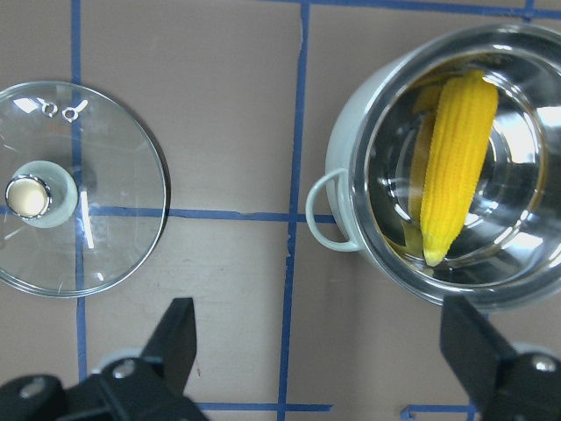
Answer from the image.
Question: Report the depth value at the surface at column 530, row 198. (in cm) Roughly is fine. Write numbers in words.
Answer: forty-one centimetres

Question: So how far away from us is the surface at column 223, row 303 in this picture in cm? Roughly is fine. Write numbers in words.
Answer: forty-eight centimetres

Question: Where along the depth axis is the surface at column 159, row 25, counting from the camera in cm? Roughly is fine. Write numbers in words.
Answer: forty-three centimetres

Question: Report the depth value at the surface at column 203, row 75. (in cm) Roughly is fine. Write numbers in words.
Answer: forty-four centimetres

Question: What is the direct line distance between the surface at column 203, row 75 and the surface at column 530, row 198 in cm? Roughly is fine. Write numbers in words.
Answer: thirty-six centimetres

